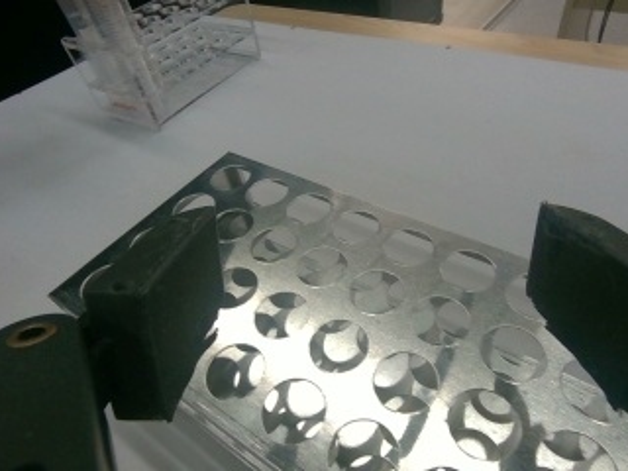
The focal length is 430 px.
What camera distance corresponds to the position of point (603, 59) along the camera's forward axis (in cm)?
40.6

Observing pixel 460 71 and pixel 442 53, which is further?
pixel 442 53

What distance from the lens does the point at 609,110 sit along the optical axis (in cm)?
31.4

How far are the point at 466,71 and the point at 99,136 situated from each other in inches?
13.47

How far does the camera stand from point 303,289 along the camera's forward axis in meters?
0.15

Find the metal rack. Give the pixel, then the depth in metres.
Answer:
[362, 314], 0.143 metres

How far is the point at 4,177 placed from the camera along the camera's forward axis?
374 mm

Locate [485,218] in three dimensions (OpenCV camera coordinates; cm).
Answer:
(10.7, -1.0, 25.8)

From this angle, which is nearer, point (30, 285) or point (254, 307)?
point (254, 307)

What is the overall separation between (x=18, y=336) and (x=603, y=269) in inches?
3.85

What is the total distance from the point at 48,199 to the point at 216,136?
0.453 feet

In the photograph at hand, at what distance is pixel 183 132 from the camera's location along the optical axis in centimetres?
38.3

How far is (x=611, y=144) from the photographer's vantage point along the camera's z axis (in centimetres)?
28.8

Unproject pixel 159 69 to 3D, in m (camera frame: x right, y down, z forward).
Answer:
(-0.134, -0.145, 0.382)

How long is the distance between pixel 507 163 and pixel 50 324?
0.953ft

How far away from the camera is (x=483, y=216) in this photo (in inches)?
10.23

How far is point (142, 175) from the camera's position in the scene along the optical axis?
0.35 metres
